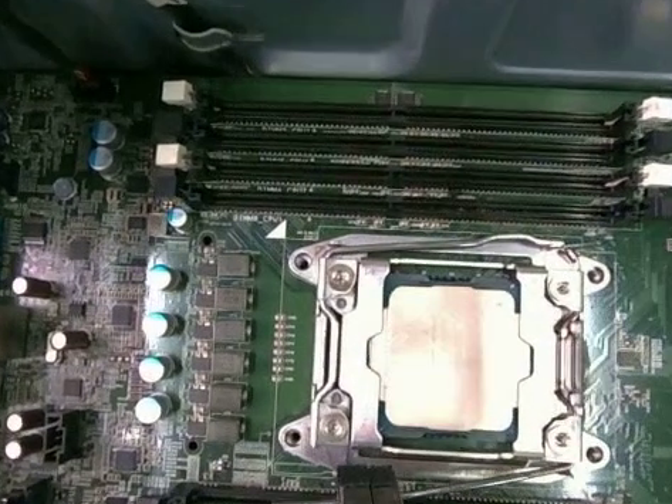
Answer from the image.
* **camera-to-point (590, 423) distance (m):** 0.17
* **the cpu at (449, 351) z-depth (m):** 0.17
* **point (632, 494) distance from viewpoint (m):** 0.17
* **point (492, 321) observed depth (m):** 0.17
* **point (218, 165) depth (from camera) (m):** 0.18
* **viewer distance to point (229, 36) (m):** 0.17
* **camera-to-point (489, 54) distance (m):** 0.18
* **camera-to-point (199, 178) distance (m):** 0.18
